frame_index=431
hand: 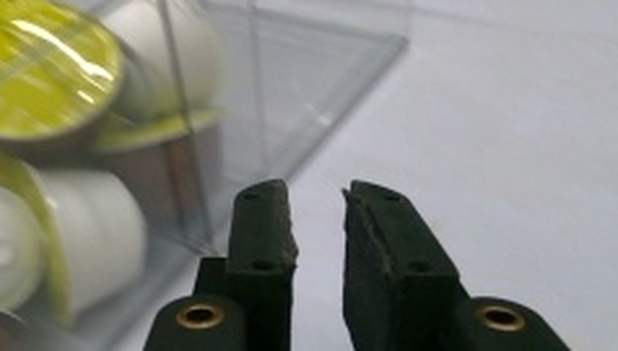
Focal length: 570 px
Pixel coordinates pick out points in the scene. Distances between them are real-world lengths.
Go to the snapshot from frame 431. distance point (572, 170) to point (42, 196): 205 millimeters.
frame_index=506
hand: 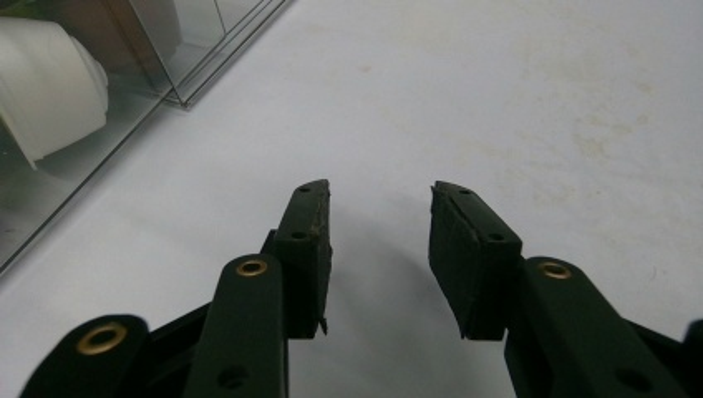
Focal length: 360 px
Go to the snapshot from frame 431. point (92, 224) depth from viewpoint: 160 millimeters.
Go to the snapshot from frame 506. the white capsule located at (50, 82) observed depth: 113 millimeters.
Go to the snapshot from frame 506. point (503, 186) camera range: 133 millimeters.
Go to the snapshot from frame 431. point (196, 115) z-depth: 165 millimeters.
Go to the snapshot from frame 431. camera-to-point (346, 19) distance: 338 millimeters.
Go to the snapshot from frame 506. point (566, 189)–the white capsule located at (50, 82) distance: 178 millimeters.
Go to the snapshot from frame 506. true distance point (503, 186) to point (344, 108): 73 millimeters.
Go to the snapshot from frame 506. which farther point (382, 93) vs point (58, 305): Point (382, 93).
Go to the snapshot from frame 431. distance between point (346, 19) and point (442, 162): 128 millimeters.
